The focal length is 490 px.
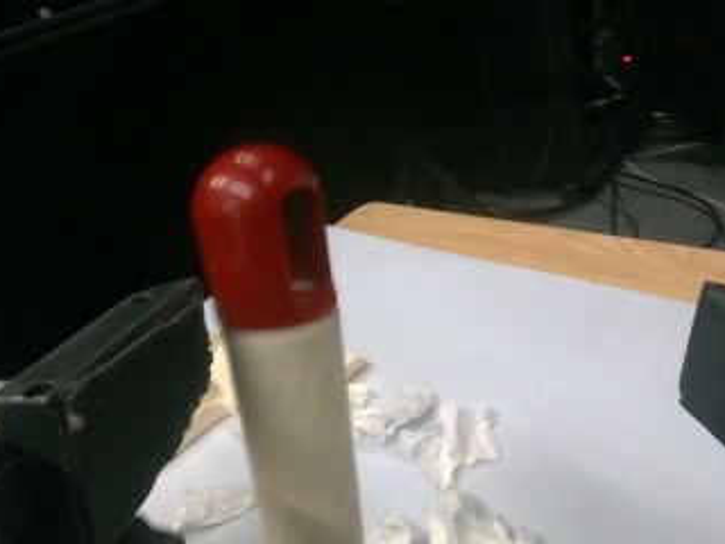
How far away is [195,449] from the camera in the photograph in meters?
0.398

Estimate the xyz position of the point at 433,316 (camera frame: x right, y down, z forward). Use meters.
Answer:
(0.064, 0.039, 0.433)

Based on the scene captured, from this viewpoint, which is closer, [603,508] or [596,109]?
[603,508]

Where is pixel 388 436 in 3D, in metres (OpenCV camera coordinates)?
(0.019, 0.114, 0.342)

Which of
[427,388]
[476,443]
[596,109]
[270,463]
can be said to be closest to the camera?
[270,463]

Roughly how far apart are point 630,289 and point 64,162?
751 millimetres

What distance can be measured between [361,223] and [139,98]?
44.0 cm

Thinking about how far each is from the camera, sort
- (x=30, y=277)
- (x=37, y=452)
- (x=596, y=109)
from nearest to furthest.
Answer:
(x=37, y=452) < (x=30, y=277) < (x=596, y=109)

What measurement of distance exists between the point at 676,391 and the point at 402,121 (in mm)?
1358

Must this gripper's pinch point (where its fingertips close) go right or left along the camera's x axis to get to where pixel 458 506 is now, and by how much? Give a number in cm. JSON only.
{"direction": "right", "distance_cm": 3.4}

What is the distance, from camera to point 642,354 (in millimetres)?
321

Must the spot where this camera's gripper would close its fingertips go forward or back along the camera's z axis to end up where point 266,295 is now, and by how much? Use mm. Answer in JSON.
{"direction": "back", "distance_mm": 22}

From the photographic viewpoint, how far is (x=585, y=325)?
36.0cm

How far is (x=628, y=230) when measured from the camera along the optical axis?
1504mm

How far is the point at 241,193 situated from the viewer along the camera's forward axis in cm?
8.5

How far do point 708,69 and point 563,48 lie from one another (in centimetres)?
52.1

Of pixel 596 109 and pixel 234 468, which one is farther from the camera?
pixel 596 109

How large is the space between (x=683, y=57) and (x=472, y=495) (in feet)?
6.021

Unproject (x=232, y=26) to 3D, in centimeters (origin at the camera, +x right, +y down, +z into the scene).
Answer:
(-25.2, -48.0, 97.4)

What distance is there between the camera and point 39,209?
0.708m

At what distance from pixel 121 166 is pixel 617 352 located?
757 mm

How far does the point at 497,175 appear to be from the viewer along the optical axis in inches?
64.74

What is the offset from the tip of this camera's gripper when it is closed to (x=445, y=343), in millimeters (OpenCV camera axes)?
(52, 52, 288)

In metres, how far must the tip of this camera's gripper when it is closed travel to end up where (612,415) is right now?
0.242

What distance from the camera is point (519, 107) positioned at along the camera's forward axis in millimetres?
1483

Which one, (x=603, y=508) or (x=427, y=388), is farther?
(x=427, y=388)

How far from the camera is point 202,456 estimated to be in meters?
0.391
